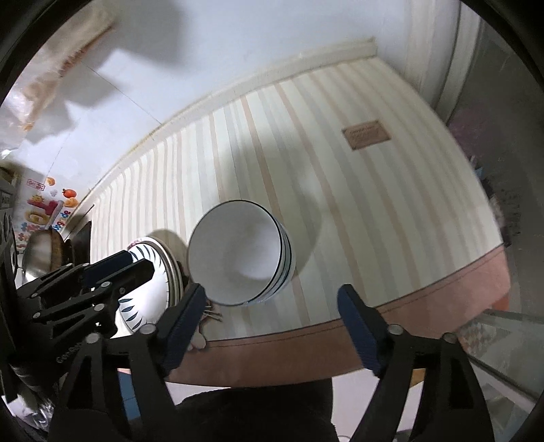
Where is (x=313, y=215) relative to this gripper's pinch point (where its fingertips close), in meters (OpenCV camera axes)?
(0.061, -0.063, 0.167)

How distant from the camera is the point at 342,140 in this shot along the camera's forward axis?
0.30 meters

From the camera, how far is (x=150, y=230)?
40.1 cm

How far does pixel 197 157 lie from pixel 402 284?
1.412 ft

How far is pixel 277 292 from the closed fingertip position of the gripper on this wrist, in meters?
0.17

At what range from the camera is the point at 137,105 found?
1.074 feet

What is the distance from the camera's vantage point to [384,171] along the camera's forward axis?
0.27 m

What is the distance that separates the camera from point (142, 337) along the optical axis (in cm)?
6.3

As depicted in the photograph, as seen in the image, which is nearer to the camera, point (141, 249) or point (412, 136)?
point (412, 136)

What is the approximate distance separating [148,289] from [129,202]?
0.821 ft

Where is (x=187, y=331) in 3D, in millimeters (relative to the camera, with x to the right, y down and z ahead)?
(-38, 45, 83)

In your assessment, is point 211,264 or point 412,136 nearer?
point 211,264

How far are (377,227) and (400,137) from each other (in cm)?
16.6

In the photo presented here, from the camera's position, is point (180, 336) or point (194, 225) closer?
point (180, 336)

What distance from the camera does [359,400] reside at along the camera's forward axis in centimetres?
72.6

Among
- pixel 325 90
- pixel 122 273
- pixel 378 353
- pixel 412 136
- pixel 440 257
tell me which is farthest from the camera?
pixel 325 90

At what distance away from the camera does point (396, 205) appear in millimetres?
259

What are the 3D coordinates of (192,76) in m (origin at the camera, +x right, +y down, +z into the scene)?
(-0.158, -0.320, 0.317)

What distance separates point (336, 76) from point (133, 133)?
49.2 centimetres

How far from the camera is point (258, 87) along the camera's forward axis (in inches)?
15.11

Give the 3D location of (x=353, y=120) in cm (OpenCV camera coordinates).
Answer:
(14.4, -19.6, 30.5)

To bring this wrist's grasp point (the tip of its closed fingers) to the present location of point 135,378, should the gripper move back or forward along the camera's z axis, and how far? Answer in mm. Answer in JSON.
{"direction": "back", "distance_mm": 85}

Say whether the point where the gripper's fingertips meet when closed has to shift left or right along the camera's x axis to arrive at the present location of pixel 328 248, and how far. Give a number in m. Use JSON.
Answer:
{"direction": "right", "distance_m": 0.078}

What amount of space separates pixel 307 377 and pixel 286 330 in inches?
3.22

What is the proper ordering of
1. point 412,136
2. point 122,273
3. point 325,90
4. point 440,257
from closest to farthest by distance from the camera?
1. point 122,273
2. point 440,257
3. point 412,136
4. point 325,90

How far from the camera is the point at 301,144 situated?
326 millimetres

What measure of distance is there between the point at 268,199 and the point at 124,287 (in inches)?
9.66
